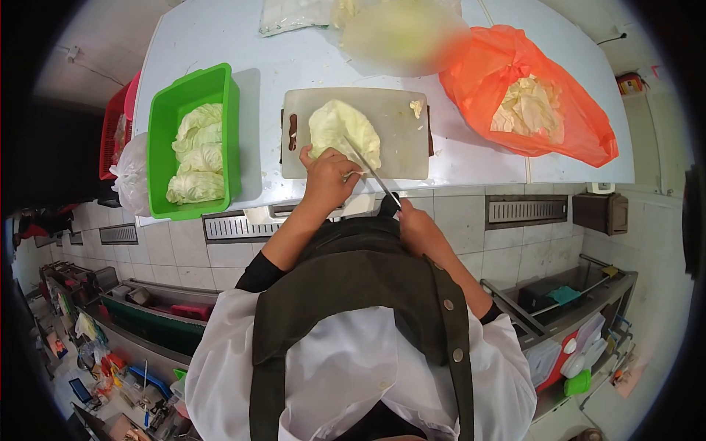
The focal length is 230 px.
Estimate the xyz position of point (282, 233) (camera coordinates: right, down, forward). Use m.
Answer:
(-0.118, 0.018, 0.356)

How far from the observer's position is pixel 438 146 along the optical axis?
1.447 ft

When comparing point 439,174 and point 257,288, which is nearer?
point 257,288

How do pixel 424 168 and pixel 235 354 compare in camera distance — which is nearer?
pixel 235 354

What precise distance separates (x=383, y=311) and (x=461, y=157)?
0.385 metres

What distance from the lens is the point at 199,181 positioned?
379 millimetres

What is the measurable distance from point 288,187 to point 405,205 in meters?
0.236

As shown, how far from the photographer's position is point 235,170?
413mm

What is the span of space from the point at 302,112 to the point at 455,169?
0.344m

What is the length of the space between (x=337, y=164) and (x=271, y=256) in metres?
0.183

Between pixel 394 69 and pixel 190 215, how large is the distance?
1.693ft

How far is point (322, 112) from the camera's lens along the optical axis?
34.5 centimetres

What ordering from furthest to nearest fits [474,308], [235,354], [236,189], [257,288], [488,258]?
[488,258] → [236,189] → [257,288] → [474,308] → [235,354]

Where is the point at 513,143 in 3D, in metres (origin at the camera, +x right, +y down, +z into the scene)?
(0.283, -0.142, 0.315)

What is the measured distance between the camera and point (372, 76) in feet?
1.351

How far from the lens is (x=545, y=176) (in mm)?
446

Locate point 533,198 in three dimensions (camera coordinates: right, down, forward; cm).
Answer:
(144.8, -19.6, 142.3)

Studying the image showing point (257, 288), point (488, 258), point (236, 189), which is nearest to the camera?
point (257, 288)

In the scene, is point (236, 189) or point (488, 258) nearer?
point (236, 189)

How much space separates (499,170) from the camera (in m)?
0.446

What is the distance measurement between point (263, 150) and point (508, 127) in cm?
49.3

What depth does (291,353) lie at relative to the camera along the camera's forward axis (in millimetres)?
175

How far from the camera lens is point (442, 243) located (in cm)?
33.7
